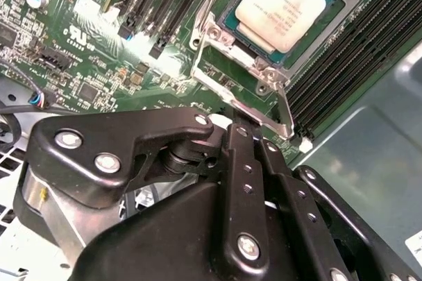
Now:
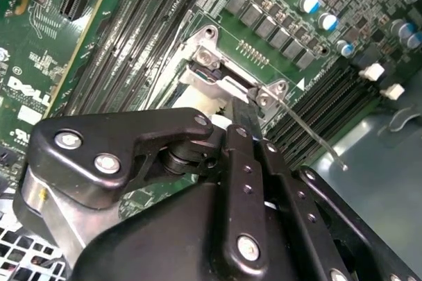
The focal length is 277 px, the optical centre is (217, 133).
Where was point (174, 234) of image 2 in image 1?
on the gripper
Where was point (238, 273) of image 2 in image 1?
on the gripper
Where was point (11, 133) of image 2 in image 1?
[64, 31]
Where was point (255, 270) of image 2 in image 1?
on the gripper
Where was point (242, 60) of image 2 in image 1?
out of view
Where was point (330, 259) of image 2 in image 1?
on the gripper
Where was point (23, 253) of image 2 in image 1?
hidden
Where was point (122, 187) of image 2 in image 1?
on the gripper
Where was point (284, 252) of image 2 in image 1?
on the gripper
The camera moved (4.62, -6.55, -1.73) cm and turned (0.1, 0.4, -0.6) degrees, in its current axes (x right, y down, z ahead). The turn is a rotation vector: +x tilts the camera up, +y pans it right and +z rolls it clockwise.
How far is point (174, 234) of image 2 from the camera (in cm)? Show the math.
Match in image 1: it moves with the camera, so can't triangulate
Depth by eye ≈ 6.5 cm
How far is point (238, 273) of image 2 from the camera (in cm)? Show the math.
Match in image 1: it moves with the camera, so can't triangulate
Depth by eye ≈ 5.7 cm
